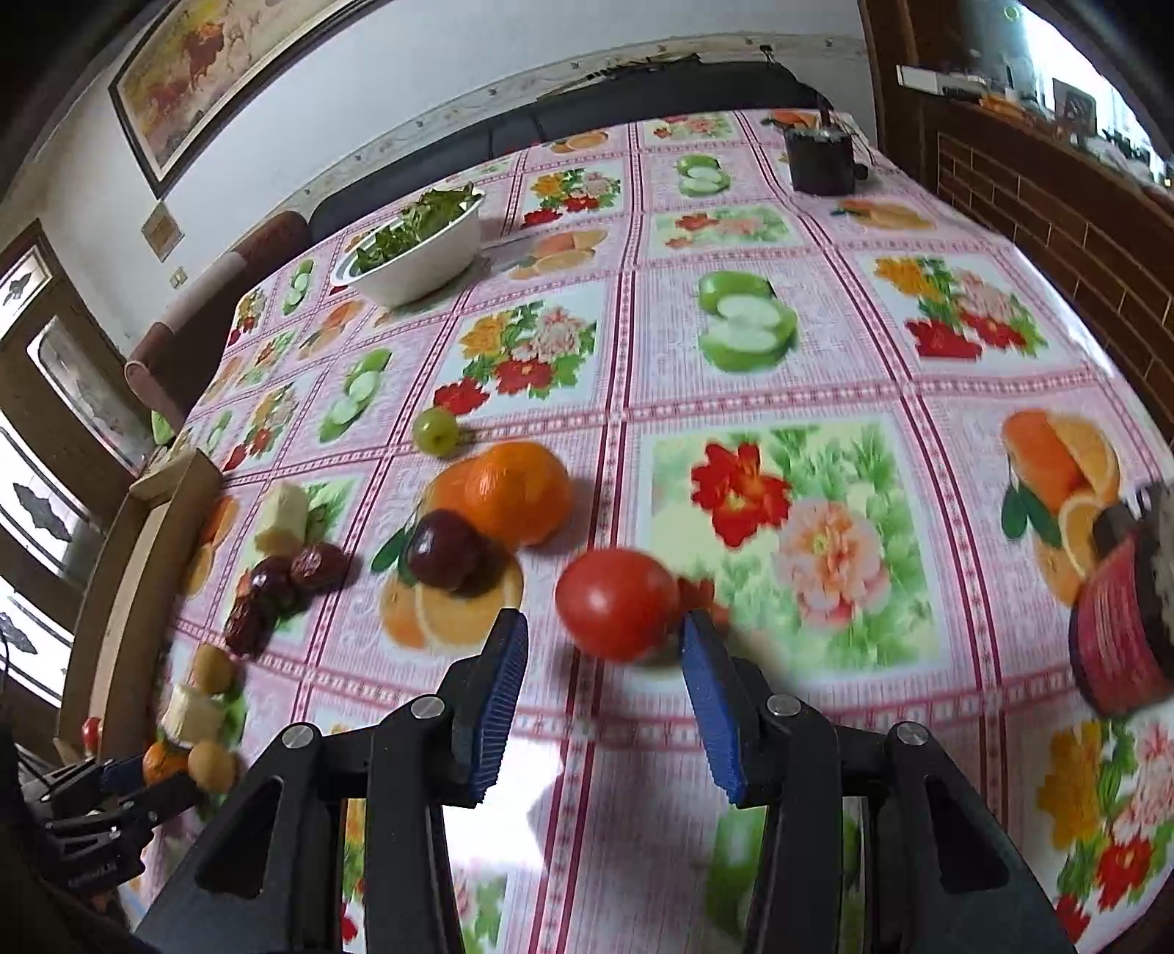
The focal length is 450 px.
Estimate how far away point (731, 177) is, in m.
0.316
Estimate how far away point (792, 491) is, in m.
0.142
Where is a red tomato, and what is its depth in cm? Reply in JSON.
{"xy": [617, 606], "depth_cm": 11.2}
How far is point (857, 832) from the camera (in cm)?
8.0
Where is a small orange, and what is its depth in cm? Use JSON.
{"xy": [522, 492], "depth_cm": 14.1}
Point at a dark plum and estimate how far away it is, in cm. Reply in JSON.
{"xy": [445, 547], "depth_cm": 14.8}
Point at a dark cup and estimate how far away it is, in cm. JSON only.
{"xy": [819, 158], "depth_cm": 24.4}
